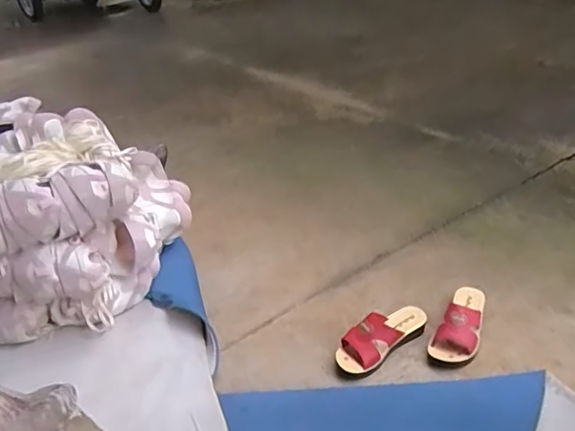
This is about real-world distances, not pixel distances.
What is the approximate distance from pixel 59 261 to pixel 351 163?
105.2 centimetres

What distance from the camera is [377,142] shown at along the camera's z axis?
1.90m

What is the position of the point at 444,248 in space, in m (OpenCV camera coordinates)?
(0.417, 0.088, 1.333)

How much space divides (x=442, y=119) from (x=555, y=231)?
71.5 centimetres

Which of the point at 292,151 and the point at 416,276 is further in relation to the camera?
the point at 292,151

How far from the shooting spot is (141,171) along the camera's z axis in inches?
49.89

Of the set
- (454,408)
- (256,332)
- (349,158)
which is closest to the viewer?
(454,408)

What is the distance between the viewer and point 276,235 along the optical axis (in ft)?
4.72

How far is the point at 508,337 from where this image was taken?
103.6cm

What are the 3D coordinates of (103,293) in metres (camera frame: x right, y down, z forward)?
(-0.421, 0.178, 1.142)

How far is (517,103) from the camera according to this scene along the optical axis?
1.94m

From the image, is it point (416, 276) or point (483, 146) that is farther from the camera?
point (483, 146)

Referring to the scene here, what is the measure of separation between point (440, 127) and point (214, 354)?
1296 mm

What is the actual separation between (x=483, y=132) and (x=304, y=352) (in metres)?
1.25

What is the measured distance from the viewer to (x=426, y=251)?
132.6 cm

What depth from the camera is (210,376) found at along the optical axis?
101.4 cm

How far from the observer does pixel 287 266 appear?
50.67 inches

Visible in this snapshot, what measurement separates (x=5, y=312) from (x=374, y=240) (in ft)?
2.98

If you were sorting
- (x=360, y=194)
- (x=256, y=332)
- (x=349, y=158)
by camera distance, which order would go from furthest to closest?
(x=349, y=158)
(x=360, y=194)
(x=256, y=332)

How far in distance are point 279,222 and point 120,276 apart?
0.52 metres

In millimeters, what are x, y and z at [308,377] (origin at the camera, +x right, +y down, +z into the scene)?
(42, 320, 991)

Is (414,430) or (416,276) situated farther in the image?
(416,276)

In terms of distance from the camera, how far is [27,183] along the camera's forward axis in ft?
3.29
